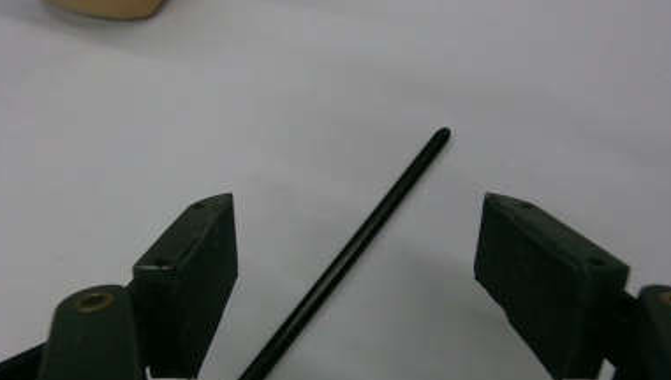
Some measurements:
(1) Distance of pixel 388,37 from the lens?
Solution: Approx. 175 mm.
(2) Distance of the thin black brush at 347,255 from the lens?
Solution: Approx. 124 mm.
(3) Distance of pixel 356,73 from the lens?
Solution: Approx. 165 mm.
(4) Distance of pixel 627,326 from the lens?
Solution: Approx. 63 mm.
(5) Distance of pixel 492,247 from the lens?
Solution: Approx. 91 mm.
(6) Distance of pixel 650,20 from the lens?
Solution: Approx. 178 mm.
